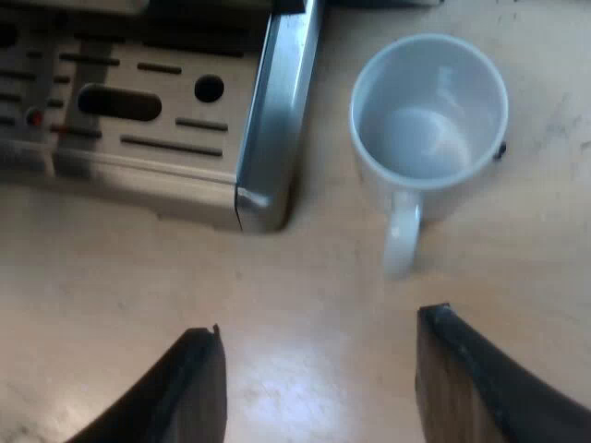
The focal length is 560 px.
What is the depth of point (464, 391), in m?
0.092
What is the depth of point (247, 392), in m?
0.373
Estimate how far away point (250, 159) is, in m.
0.342
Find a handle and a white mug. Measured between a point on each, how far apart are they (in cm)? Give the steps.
Handle: at (407, 203), depth ≈ 29.8 cm
White mug: at (429, 110), depth ≈ 37.5 cm
Offset in the image plane ≈ 7.2 cm
Depth offset = 37.5 - 29.8 = 7.7 cm
Straight-line distance = √(offset in the image plane² + depth offset²) = √(7.2² + 7.7²) = 10.5 cm
